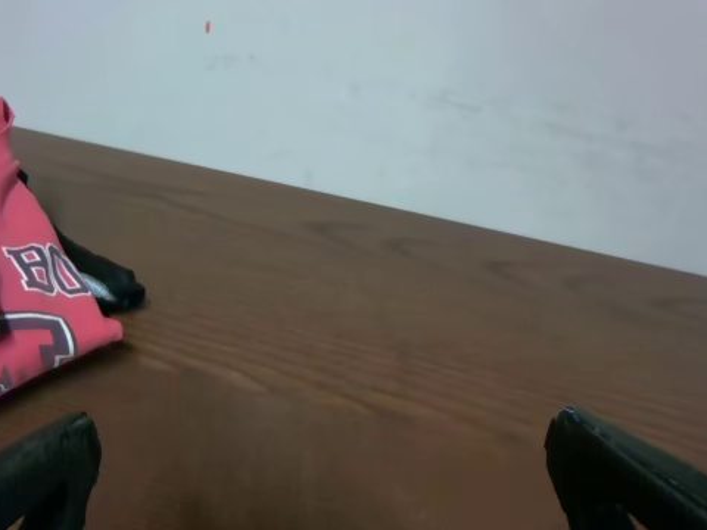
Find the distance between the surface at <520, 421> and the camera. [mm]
Approximately 345 mm.
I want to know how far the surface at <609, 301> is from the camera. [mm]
Close to 530 mm.
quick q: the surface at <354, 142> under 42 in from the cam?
yes
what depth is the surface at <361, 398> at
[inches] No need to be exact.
About 13 in.
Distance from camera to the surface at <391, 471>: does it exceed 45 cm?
no
